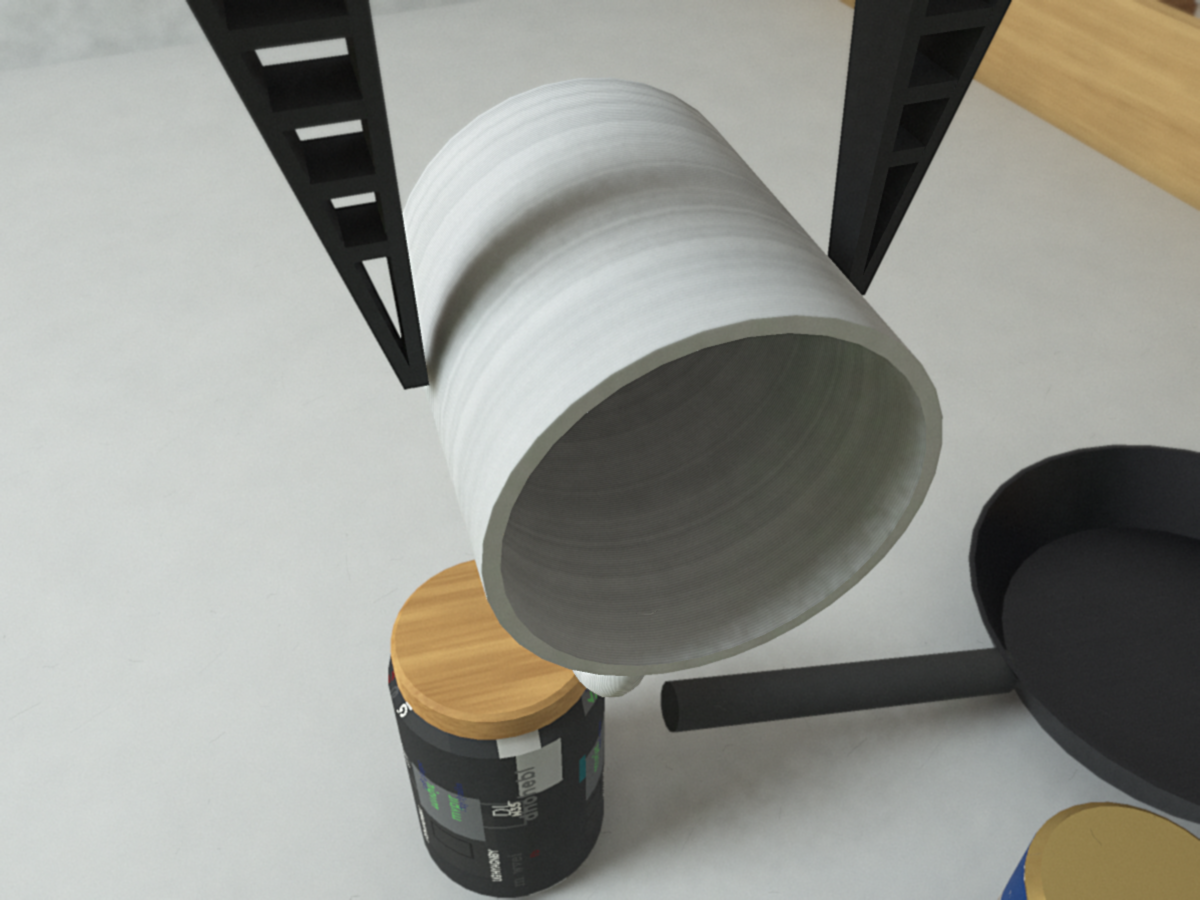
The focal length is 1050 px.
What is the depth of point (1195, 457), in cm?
59.9
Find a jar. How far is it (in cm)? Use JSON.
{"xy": [493, 743], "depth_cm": 37.3}
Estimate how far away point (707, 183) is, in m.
0.174
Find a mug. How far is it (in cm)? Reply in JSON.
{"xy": [692, 453], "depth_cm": 23.0}
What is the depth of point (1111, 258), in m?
0.837
